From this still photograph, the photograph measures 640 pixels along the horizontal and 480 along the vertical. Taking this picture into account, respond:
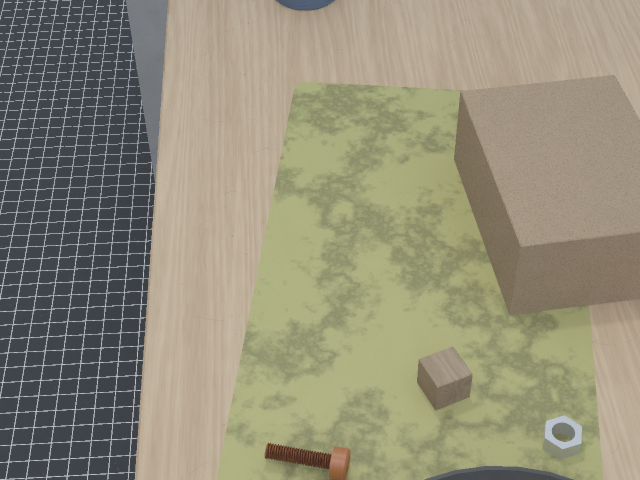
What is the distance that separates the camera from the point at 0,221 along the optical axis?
2209mm

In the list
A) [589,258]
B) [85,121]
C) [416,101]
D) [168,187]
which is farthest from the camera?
[85,121]

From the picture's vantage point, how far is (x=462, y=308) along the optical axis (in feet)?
2.963

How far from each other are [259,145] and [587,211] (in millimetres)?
328

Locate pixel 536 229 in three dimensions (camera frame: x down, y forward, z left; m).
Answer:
(-0.008, 0.852, -0.165)

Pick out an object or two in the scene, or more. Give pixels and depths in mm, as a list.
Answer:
- nut (565, 429): 812 mm
- box (554, 190): 882 mm

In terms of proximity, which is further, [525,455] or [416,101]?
[416,101]

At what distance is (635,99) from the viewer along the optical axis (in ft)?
3.576

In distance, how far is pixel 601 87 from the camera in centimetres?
97.3

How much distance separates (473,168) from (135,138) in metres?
1.523

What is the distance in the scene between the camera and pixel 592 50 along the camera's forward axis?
114.7cm

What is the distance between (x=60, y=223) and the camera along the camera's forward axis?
7.226 ft

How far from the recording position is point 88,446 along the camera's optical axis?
183.5 centimetres

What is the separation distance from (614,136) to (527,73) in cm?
21.3

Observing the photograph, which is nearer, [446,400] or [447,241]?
[446,400]

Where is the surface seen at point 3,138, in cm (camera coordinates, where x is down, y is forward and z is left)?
(-21.6, 238.7, 67.4)

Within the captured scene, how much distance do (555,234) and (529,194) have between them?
0.047m

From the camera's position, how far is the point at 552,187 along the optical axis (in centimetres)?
88.5
